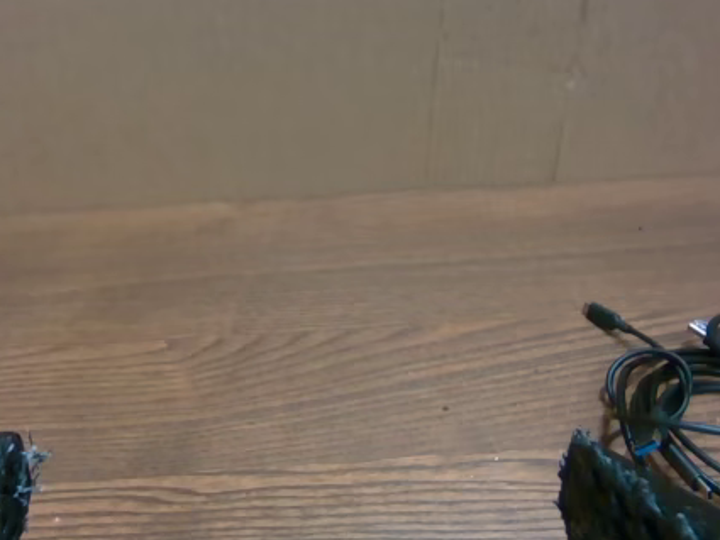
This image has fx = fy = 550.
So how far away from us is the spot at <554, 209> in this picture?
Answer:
0.585 metres
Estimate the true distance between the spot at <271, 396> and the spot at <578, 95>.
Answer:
0.475 metres
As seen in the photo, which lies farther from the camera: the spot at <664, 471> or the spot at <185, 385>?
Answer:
The spot at <185, 385>
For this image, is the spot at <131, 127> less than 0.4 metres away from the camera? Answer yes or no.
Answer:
No
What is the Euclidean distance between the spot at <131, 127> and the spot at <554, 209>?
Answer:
0.445 metres
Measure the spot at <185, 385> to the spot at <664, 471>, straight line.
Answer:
0.277 metres
